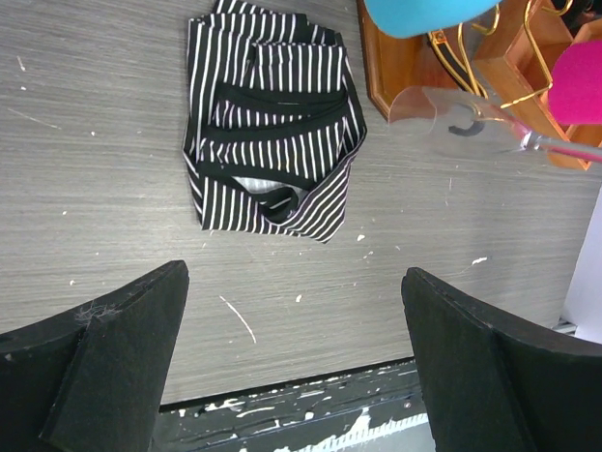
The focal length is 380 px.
Which lies at a shorter distance from the camera: the spot at column 368, row 303 or the spot at column 592, row 209?
Answer: the spot at column 368, row 303
Find the distance between the spot at column 447, row 255 and the camera.
Answer: 0.548 meters
Which has the larger distance to the camera, the spot at column 22, row 124 or the spot at column 503, row 188?
Answer: the spot at column 503, row 188
What is the distance between the camera and the spot at column 166, row 180?
Answer: 0.354 meters
